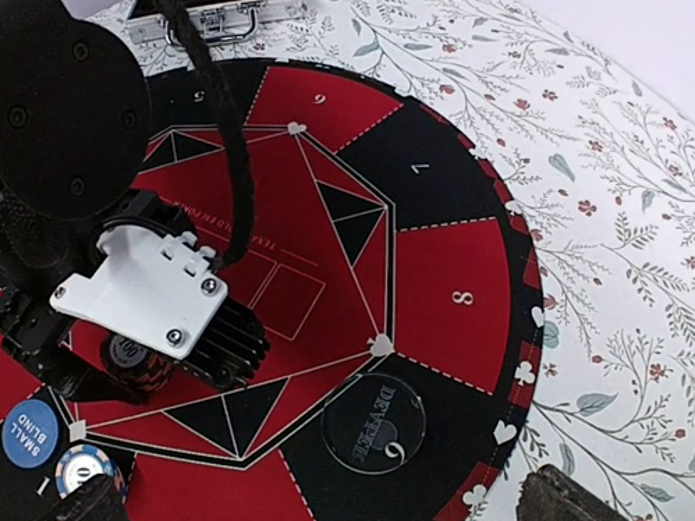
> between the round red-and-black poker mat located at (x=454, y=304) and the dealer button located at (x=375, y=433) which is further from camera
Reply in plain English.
Given the round red-and-black poker mat located at (x=454, y=304) and the dealer button located at (x=375, y=433), the farther one from the lens is the round red-and-black poker mat.
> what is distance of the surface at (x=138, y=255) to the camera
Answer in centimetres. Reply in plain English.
The surface at (x=138, y=255) appears at a camera distance of 18.8 cm.
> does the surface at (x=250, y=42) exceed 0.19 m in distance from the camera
Yes
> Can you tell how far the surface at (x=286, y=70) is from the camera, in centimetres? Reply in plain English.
From the lens, the surface at (x=286, y=70) is about 43.6 cm away.
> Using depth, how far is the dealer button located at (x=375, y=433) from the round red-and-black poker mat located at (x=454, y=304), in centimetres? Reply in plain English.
Straight-line distance, the dealer button located at (x=375, y=433) to the round red-and-black poker mat located at (x=454, y=304): 10.1 cm.
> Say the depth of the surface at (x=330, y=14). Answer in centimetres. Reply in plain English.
The range from the camera to the surface at (x=330, y=14) is 49.9 cm.
